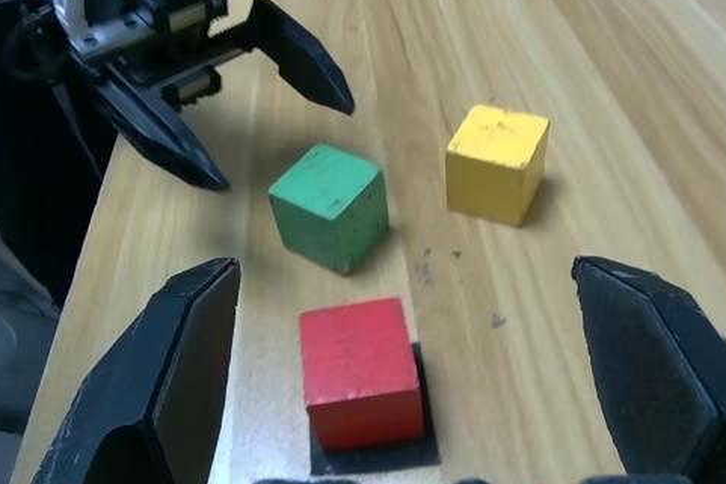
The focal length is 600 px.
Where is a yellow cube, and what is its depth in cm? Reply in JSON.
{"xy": [495, 151], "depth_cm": 27.4}
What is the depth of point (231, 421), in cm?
24.1
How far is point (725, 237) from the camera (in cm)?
27.2
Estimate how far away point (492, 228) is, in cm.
29.4
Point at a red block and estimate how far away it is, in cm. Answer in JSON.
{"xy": [361, 380], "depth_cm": 20.5}
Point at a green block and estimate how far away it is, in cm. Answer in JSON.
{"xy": [328, 202], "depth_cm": 26.5}
